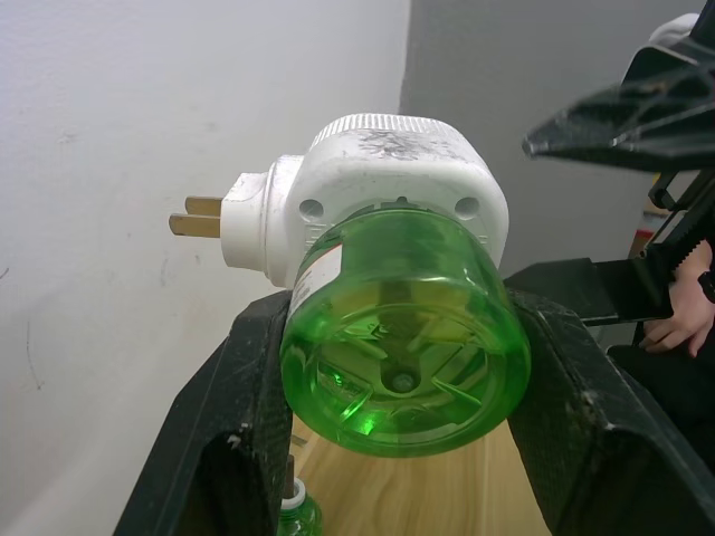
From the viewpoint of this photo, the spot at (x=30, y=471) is 18.1 cm away.
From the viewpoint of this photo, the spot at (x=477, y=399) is 7.4 cm away.
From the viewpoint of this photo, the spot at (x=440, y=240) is 7.6 cm away.
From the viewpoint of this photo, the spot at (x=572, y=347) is 6.7 cm away.
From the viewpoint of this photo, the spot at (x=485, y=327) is 6.7 cm away.
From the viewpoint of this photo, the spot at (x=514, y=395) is 7.2 cm away.
